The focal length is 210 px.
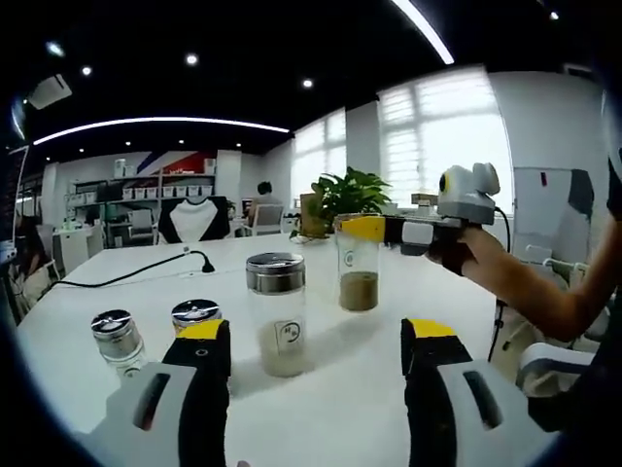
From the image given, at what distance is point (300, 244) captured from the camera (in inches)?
38.08

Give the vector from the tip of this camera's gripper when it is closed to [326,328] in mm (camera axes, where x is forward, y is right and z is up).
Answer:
(145, 15, -88)

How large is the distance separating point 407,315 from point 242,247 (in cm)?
73.9

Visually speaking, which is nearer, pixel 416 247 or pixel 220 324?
pixel 220 324

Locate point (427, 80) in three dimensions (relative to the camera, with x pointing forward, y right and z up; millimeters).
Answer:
(1793, 1415, 1945)

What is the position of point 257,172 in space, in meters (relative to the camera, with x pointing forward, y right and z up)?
(5.301, -1.657, 1.626)

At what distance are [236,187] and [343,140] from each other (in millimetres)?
3094

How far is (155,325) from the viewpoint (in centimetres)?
21.3

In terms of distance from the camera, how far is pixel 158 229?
954 mm

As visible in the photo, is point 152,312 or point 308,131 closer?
point 152,312

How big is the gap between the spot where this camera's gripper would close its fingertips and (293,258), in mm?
69

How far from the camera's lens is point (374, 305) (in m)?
0.24

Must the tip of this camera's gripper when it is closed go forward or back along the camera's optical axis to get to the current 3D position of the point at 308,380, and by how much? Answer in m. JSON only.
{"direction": "forward", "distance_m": 0.041}

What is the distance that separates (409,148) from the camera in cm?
222.3

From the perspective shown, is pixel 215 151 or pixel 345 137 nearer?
pixel 345 137

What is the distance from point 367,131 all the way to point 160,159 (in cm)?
487.9

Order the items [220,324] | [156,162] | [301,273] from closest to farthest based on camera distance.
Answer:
[220,324]
[301,273]
[156,162]

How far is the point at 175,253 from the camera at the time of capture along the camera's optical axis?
0.68 m

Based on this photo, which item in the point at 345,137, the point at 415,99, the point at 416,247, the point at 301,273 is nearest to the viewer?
the point at 301,273

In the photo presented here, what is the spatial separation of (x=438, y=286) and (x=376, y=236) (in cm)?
31.4

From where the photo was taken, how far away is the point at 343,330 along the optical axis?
26.3 cm

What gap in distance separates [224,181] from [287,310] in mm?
5226

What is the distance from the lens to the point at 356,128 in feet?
9.25

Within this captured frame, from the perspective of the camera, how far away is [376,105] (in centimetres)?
246.6

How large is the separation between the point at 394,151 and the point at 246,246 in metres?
2.31

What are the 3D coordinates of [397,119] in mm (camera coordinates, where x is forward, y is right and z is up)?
(2277, 1082, 1503)

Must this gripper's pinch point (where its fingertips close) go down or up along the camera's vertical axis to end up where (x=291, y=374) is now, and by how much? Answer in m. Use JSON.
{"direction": "down", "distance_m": 0.095}
